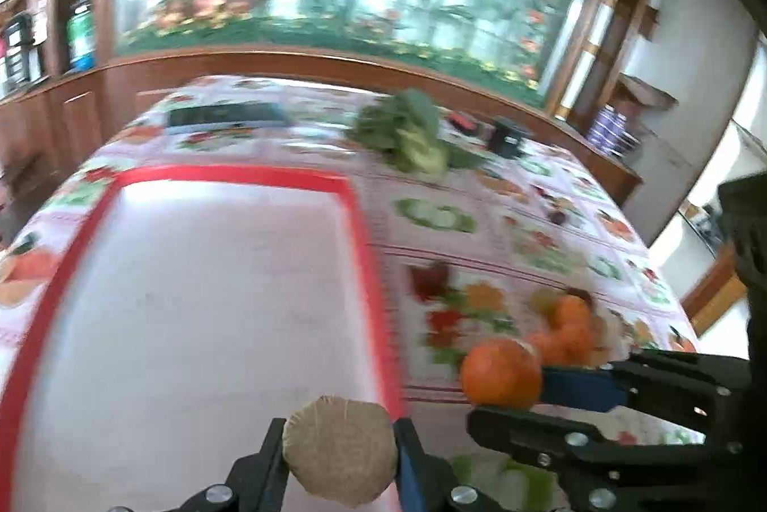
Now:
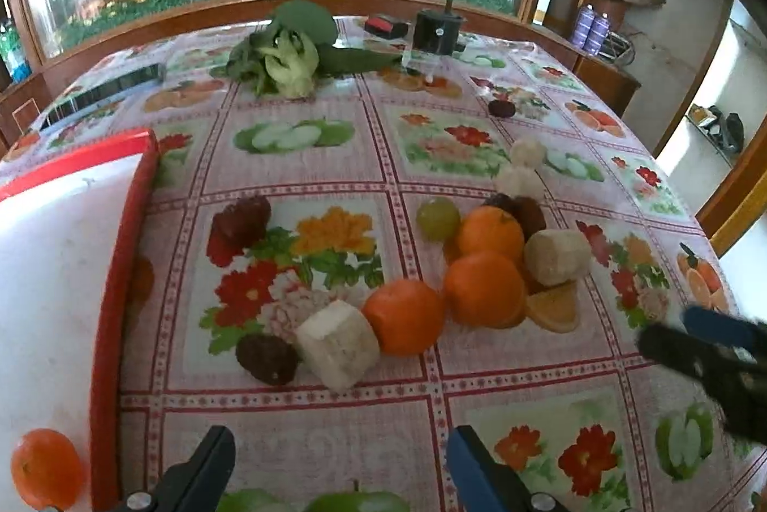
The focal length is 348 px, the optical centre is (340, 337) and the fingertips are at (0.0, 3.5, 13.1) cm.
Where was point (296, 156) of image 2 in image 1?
[444, 233]
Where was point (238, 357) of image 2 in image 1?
[457, 368]
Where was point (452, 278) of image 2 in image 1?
[560, 338]
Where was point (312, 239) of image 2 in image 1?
[476, 299]
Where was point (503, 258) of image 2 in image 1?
[586, 328]
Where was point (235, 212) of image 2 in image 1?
[430, 269]
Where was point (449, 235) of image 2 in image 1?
[549, 311]
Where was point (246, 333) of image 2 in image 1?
[458, 353]
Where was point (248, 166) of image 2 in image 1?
[412, 232]
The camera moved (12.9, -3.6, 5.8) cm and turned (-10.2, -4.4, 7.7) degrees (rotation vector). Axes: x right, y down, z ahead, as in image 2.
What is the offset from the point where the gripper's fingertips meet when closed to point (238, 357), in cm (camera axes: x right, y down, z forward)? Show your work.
In image 1: (457, 368)
Lens distortion: small
Without the rotation = (457, 368) rotated by (10.2, 4.4, -7.7) degrees = (487, 288)
Disparity in x = 487 − 238 = 249 px
Pixels from centre = 487 − 340 = 147 px
Depth = (focal length × move right − pixels from centre × move ahead) ÷ disparity = (348 × 12.9 − 147 × 5.8) ÷ 249 = (4489.2 − 852.6) ÷ 249 = 3636.6 ÷ 249 = 14.6 cm
Right of the camera = (x − centre x) × depth ÷ focal length = (238 − 340) × 14.6 ÷ 348 = -4.3 cm
Down from the camera = (y − centre y) × depth ÷ focal length = (357 − 337) × 14.6 ÷ 348 = 0.8 cm
From the fingertips = (right, down, depth) − fingertips = (-4.3, 0.8, 14.6) − (0.0, 3.5, 13.1) = (-4.3, -2.7, 1.5) cm
If I closed now, would that point be between the fingertips? no
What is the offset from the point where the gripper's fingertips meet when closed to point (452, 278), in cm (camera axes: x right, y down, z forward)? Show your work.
In image 1: (560, 338)
Lens distortion: too large to triangulate
Depth ≈ 14.1 cm
Right of the camera ≈ 4.8 cm
Down from the camera ≈ -2.5 cm
From the fingertips = (right, down, depth) − fingertips = (4.8, -2.5, 14.1) − (0.0, 3.5, 13.1) = (4.8, -6.0, 1.0) cm
If I closed now, would that point be between the fingertips? no
